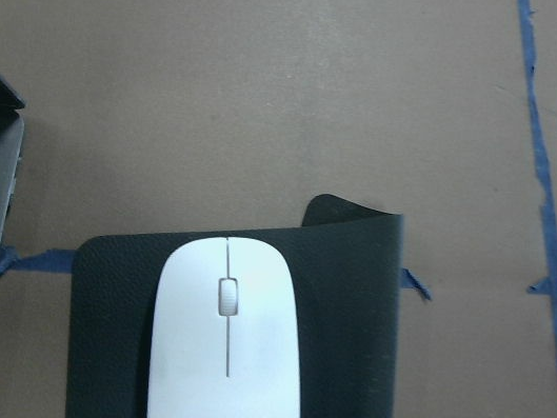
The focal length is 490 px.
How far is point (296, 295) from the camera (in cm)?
22.4
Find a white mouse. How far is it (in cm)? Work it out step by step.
Location: (224, 349)
Opposite edges: (153, 327), (296, 327)
Apparent span = 296 − 153 = 143 px
Physical span ≈ 5.8 cm
Distance = focal length × physical span ÷ apparent span = 490 × 5.8 ÷ 143 = 19.9 cm
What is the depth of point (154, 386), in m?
0.19
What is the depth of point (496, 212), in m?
0.28
